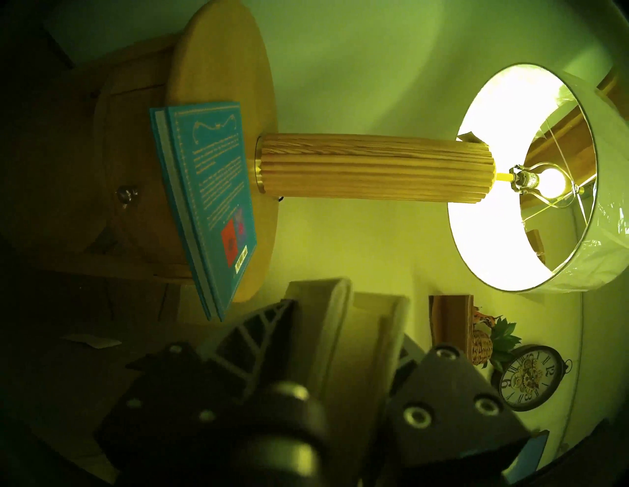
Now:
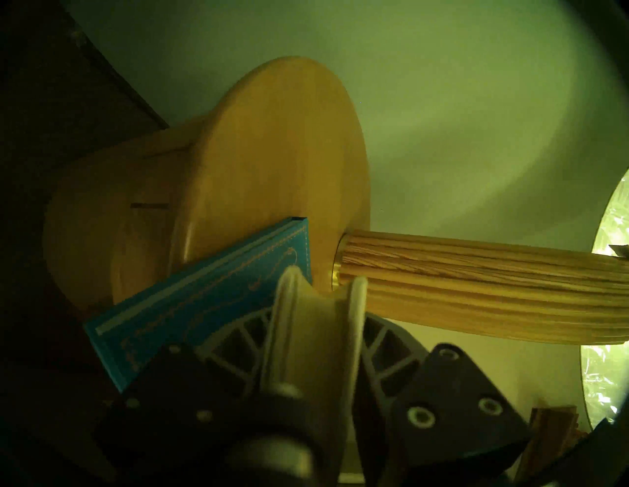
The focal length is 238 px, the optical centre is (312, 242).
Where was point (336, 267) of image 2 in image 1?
[257, 162]
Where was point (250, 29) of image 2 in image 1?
out of view
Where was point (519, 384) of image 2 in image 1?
[414, 274]
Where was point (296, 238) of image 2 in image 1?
[235, 110]
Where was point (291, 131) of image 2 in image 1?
[225, 43]
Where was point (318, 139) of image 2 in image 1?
[240, 53]
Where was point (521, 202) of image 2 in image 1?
[401, 124]
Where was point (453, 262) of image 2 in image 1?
[340, 145]
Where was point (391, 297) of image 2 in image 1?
[301, 175]
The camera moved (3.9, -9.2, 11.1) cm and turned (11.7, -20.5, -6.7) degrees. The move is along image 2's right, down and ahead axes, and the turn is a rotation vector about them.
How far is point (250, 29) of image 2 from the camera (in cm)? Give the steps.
In image 1: out of view, so can't triangulate
Depth ≈ 37.0 cm
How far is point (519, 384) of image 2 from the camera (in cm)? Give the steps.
In image 1: (414, 274)
Lens distortion: too large to triangulate
Depth ≈ 77.3 cm
